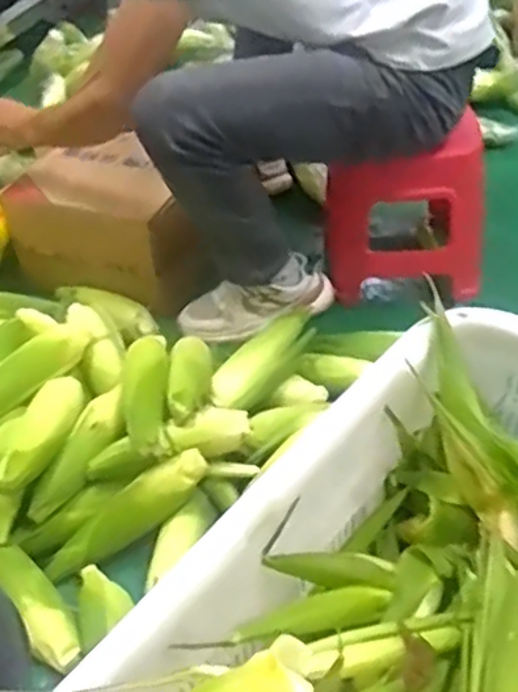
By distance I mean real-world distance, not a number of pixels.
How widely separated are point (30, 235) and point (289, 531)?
92.7cm

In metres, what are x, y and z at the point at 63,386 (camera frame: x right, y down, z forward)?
(-0.283, 0.059, 1.051)

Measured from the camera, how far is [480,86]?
6.061 ft

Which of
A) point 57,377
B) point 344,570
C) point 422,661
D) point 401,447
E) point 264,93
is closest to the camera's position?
point 422,661

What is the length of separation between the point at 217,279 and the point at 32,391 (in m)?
0.39

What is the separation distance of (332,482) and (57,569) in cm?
46.2

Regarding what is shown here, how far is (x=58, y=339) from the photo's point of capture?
1.07 metres

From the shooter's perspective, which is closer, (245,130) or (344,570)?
(344,570)

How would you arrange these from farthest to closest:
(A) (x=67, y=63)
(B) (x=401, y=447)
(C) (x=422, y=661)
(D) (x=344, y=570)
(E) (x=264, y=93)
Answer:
1. (A) (x=67, y=63)
2. (E) (x=264, y=93)
3. (B) (x=401, y=447)
4. (D) (x=344, y=570)
5. (C) (x=422, y=661)

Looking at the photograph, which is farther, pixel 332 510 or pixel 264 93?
pixel 264 93

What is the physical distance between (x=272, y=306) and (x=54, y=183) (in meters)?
0.48

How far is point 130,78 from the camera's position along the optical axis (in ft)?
3.35

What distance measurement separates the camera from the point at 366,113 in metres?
1.02

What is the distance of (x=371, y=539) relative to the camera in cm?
72.5

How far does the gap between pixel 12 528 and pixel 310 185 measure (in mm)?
979

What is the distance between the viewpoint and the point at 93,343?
1.13m

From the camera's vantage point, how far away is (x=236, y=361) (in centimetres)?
108.1

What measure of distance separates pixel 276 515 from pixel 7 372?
22.19 inches

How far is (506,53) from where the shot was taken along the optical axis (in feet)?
6.51

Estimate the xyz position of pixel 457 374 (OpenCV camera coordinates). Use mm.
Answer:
(196, 29, 721)

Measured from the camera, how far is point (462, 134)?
1.21m

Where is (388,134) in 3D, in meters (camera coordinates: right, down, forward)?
(0.190, -0.308, 1.091)

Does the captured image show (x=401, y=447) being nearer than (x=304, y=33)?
Yes
